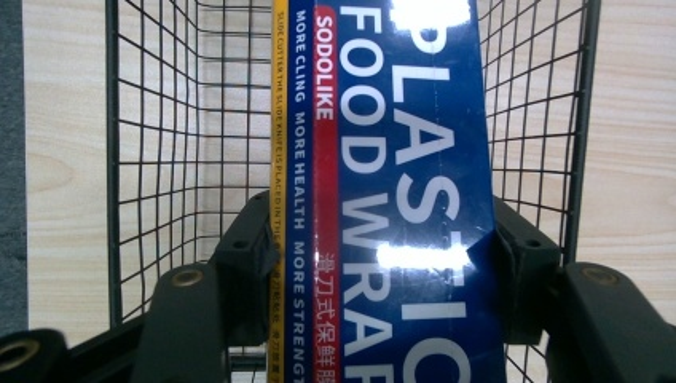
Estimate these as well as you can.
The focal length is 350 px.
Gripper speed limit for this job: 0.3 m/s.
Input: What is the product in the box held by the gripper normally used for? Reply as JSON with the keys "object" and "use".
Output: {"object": "plastic food wrap", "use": "covering or wrapping food to keep it fresh"}
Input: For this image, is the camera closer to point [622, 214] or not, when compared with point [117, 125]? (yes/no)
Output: No
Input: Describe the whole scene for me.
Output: A black gripper is holding a long, mostly blue box with large white lettering and red and yellow strips along its side. Behind the box is a black wire basket resting on a pale wood-grain surface. Bright reflections show on the shiny front of the box.
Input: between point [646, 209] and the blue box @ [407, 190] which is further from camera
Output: Point [646, 209]
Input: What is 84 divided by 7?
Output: 84 divided by 7 is 12.
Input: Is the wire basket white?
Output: No, the wire basket is black.
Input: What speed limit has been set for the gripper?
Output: 0.3 m/s.
